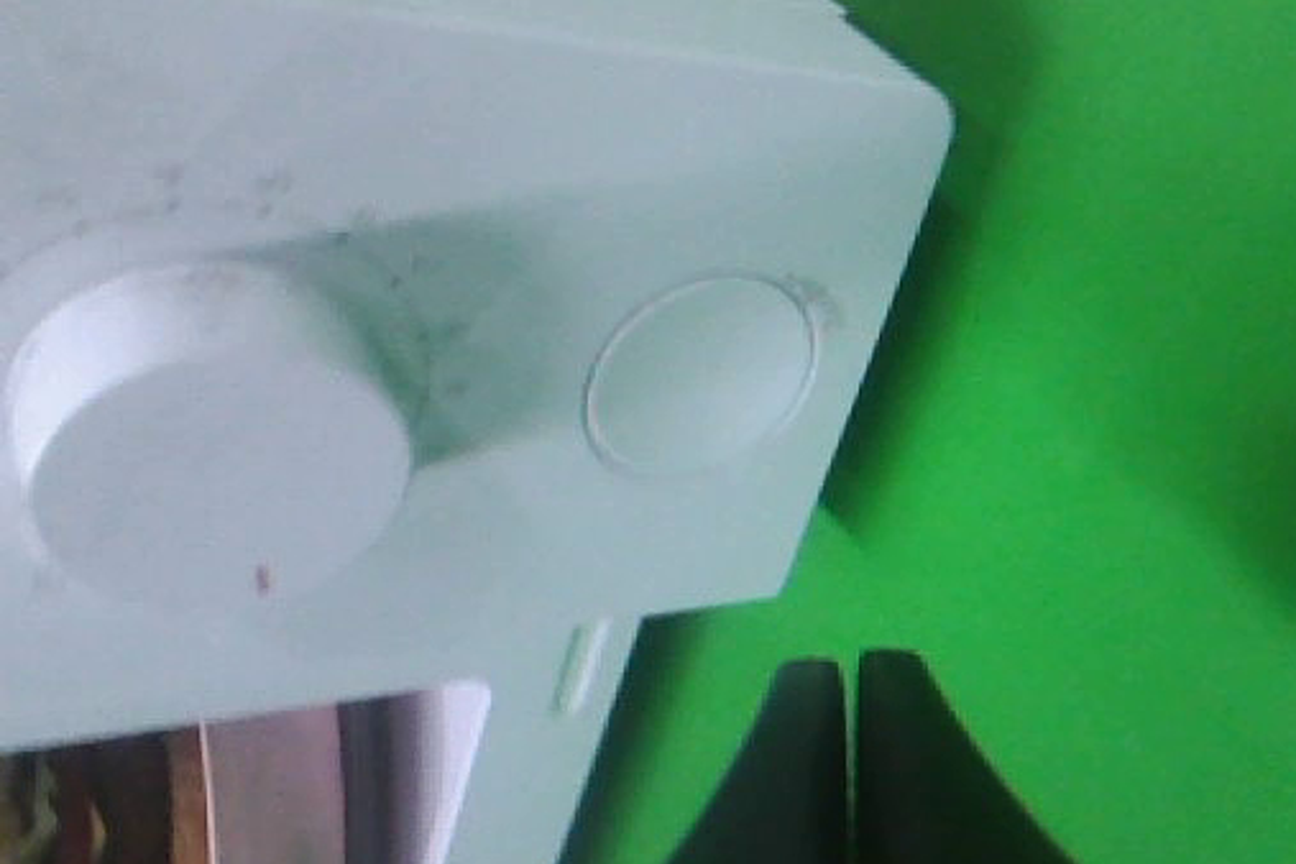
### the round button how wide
3.3 centimetres

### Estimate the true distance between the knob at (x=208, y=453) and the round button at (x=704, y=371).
6.3 centimetres

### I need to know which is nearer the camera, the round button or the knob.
the knob

